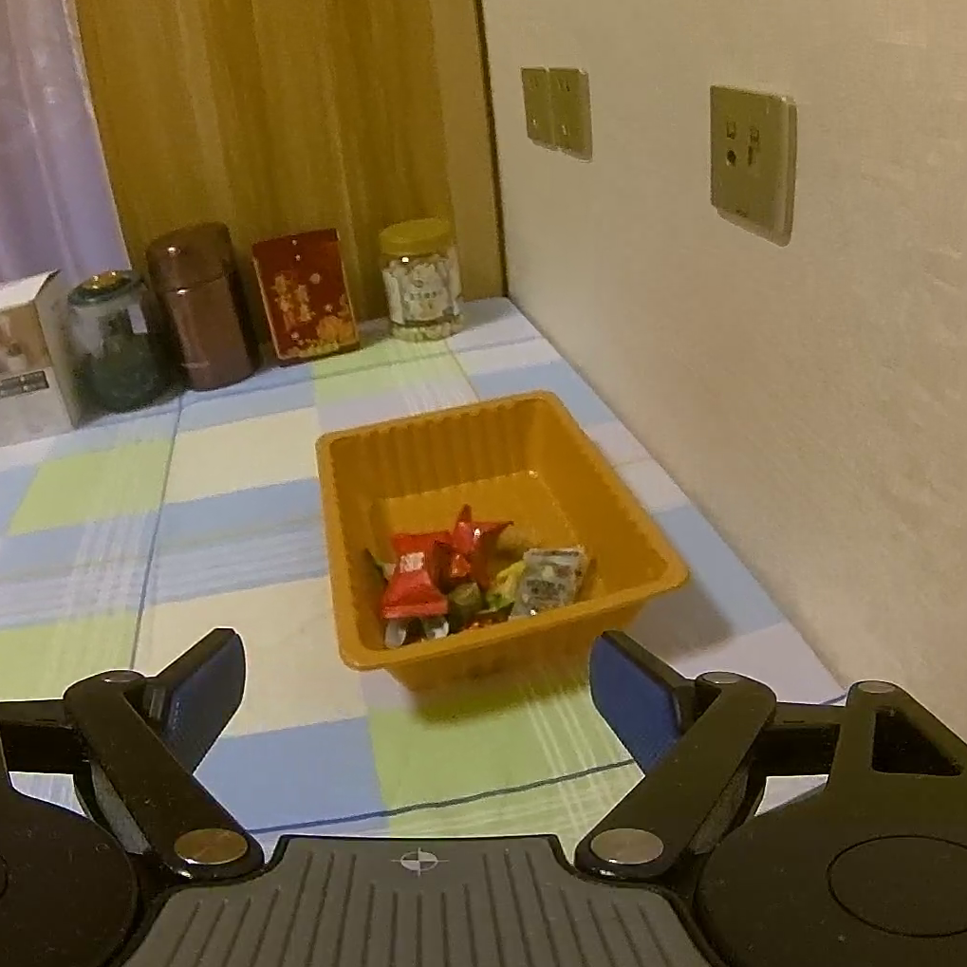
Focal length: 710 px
Estimate the true distance between the white box at (5, 330) and the orange tray at (516, 459). [centimeters] Round it. Say it as you would aloud.
Answer:
Sixty-two centimetres
Determine whether the orange tray at (516, 459) is narrower than 30 centimetres. Yes or no?
Answer:
Yes
How far back from the lens is the orange tray at (516, 459)? [centimeters] Round it. Say it as you would aloud.
Answer:
Sixty-three centimetres
